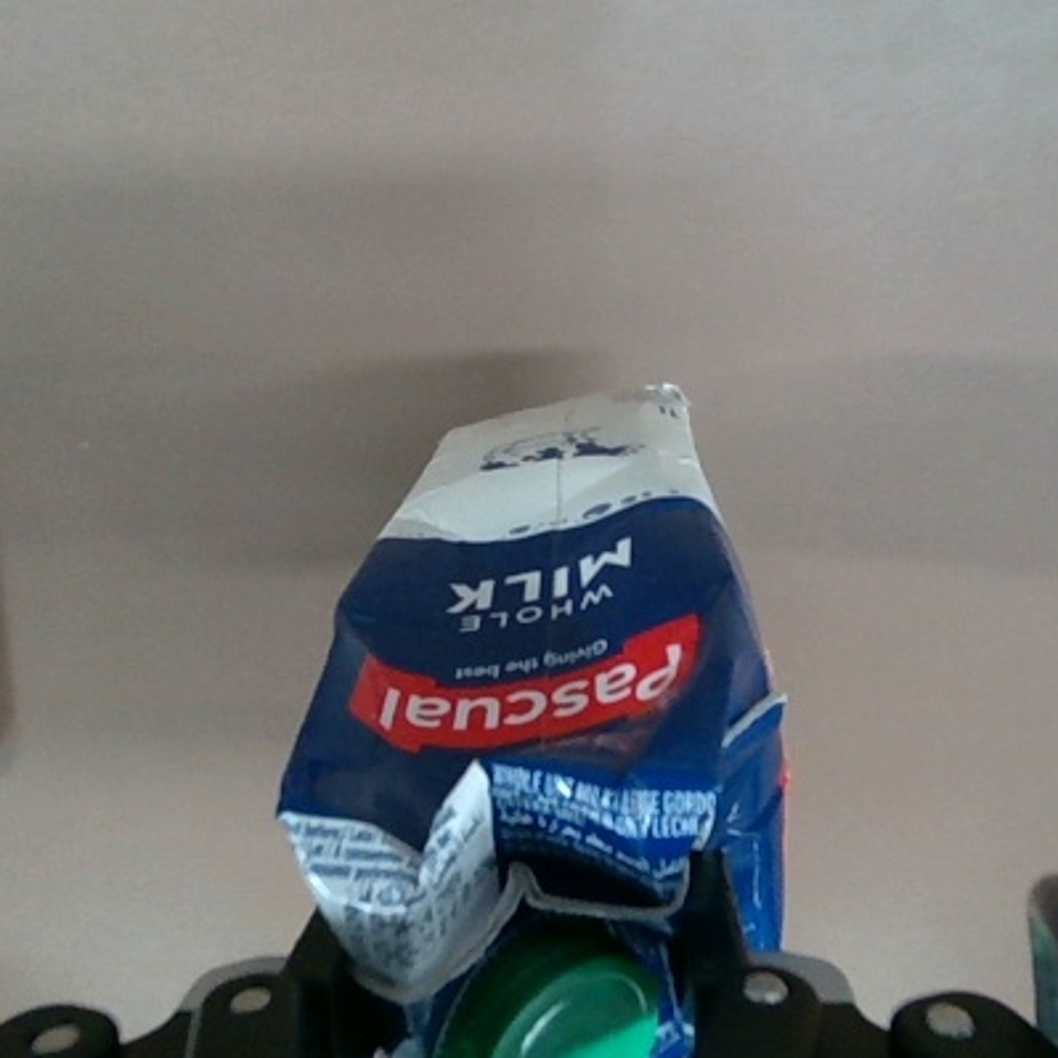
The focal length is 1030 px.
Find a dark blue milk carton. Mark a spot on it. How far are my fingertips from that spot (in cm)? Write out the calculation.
Where the fingertips would meet: pixel (532, 900), depth: about 16.4 cm
Dark blue milk carton: pixel (544, 719), depth: about 14.9 cm
Forward = object depth - fingertip depth = 14.9 - 16.4 = -1.5 cm
Right of the fingertips: about 0.3 cm
Down from the fingertips: about -3.2 cm
Total distance = sqrt(forward^2 + right^2 + down^2) = sqrt((-1.5)^2 + 0.3^2 + (-3.2)^2) = 3.5 cm
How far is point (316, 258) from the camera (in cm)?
40.9
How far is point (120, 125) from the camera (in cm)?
39.4
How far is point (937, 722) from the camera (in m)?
0.47
